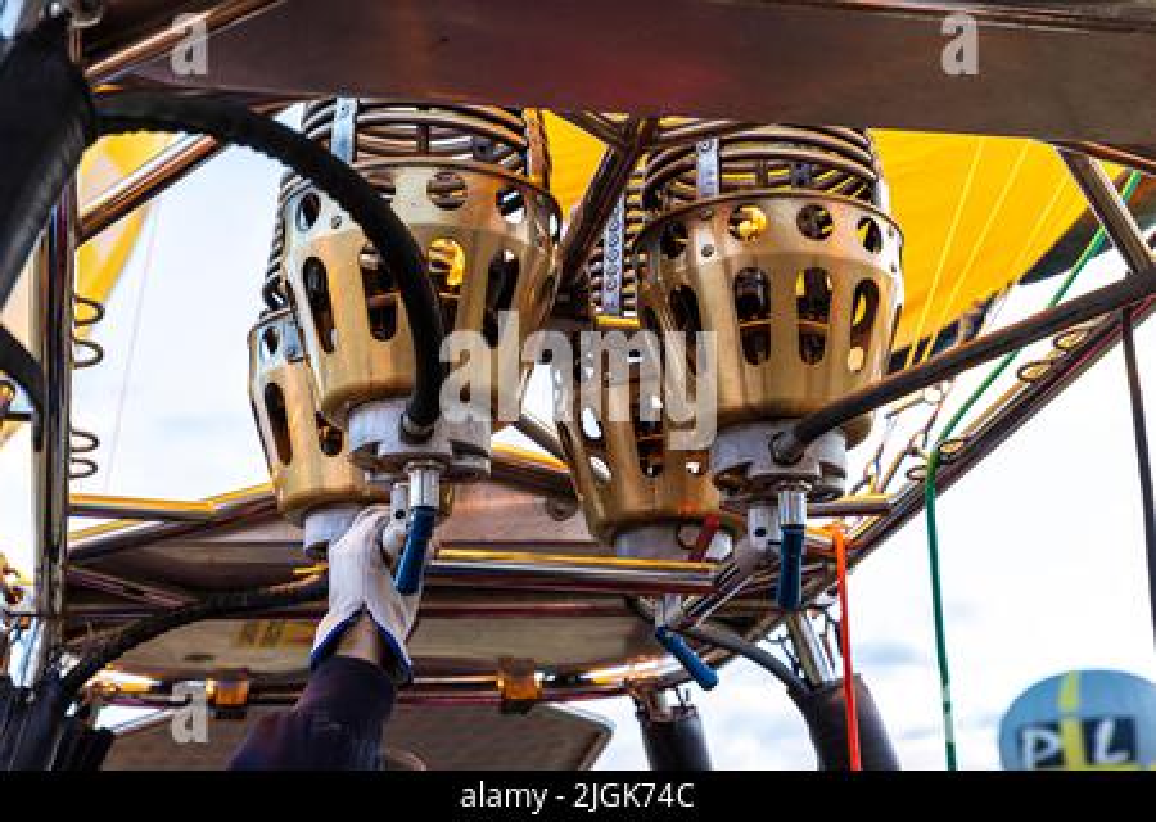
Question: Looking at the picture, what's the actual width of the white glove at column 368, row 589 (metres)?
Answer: 0.11 metres

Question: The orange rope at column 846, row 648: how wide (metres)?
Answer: 0.01 metres

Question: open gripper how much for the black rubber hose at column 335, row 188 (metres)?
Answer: 0.03 metres

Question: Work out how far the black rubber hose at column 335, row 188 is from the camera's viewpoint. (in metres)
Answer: 2.55 metres

